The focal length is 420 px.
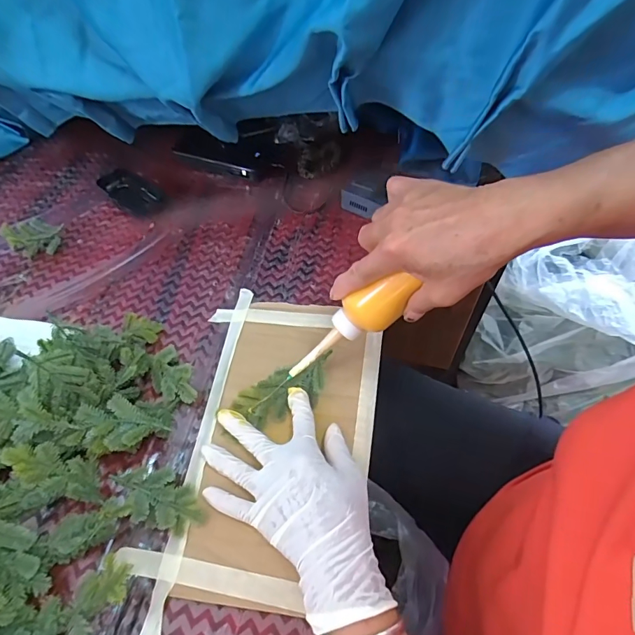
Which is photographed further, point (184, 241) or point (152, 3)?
point (184, 241)

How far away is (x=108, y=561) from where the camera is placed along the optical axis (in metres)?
0.318

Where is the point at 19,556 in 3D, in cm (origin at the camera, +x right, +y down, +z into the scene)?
(-23.0, 18.4, 32.3)

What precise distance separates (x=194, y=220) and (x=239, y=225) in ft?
0.215

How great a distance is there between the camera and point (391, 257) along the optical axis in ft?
1.009

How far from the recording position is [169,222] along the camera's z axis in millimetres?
587

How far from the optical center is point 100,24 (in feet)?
1.474

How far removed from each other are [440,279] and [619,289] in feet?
2.168

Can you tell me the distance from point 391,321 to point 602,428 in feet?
0.554

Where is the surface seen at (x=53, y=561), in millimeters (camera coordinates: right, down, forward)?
(-214, 198, 340)

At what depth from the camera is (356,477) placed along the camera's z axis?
0.342 m

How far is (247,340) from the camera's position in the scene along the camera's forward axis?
465mm

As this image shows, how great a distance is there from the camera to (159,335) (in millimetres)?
478

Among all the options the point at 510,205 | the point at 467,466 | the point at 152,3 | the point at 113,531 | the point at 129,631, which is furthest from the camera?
the point at 467,466

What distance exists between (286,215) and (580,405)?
70.0cm

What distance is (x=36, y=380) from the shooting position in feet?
1.205

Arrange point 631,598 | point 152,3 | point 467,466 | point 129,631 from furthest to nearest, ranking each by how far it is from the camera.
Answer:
point 467,466
point 152,3
point 129,631
point 631,598

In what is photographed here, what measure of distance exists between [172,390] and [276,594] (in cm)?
20.6

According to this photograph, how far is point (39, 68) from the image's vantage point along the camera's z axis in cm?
49.7

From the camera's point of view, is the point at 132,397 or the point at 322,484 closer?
the point at 322,484

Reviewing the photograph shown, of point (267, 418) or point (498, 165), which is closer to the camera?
point (267, 418)

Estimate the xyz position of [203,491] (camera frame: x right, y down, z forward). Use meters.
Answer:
(-0.100, 0.152, 0.366)

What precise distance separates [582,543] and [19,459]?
400mm
